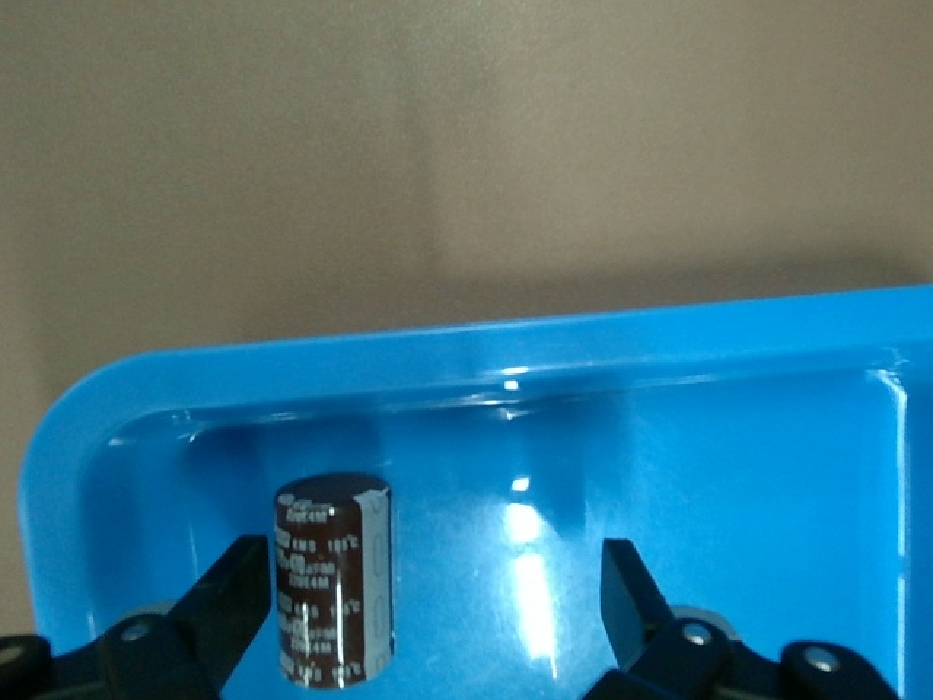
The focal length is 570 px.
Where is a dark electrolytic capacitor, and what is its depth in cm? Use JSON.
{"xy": [331, 518], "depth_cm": 13.1}
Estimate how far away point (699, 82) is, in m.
0.160
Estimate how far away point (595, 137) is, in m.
0.159
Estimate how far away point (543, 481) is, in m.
0.166
